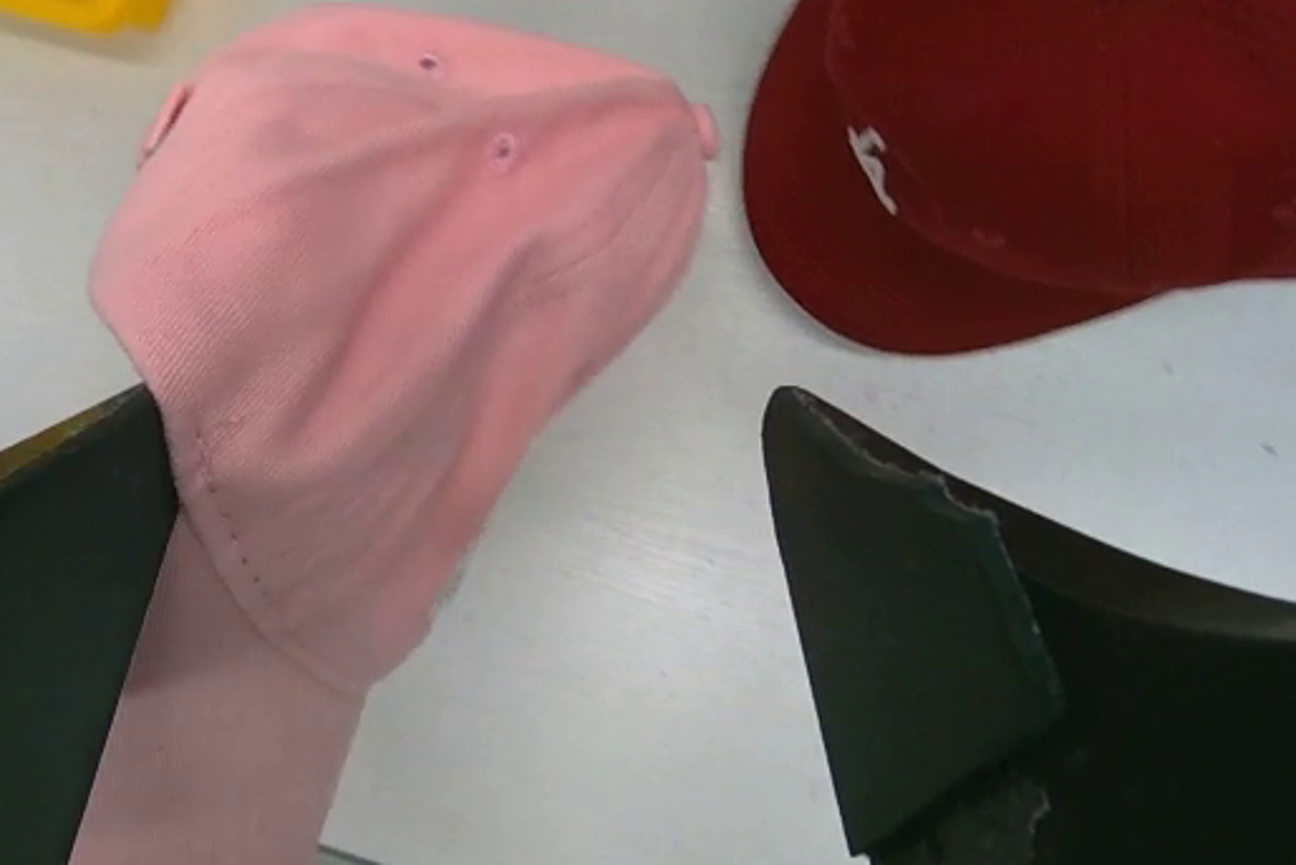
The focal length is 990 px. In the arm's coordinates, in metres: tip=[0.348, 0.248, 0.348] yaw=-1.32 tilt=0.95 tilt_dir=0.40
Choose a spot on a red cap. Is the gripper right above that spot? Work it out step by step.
Red cap: pixel (1040, 107)
Where the gripper would land: (650, 364)
Error right in the picture ≈ 0.111 m
Error up in the picture ≈ 0.068 m
Picture right, in the arm's axes = (cos(yaw), sin(yaw)) = (cos(-1.32), sin(-1.32)) = (0.248, -0.969)
Picture up, in the arm's axes = (-sin(yaw), cos(yaw)) = (0.969, 0.248)
Move = error right * picture right + error up * picture up = 0.111 * (0.248, -0.969) + 0.068 * (0.969, 0.248) = (0.093, -0.091) m
New position = tip + move = (0.348, 0.248) + (0.093, -0.091) = (0.441, 0.157) m
Length of the move = sqrt(0.093^2 + (-0.091)^2) = 0.130 m
Lined up (within 0.02 m)? 0.130 >= 0.02, so no
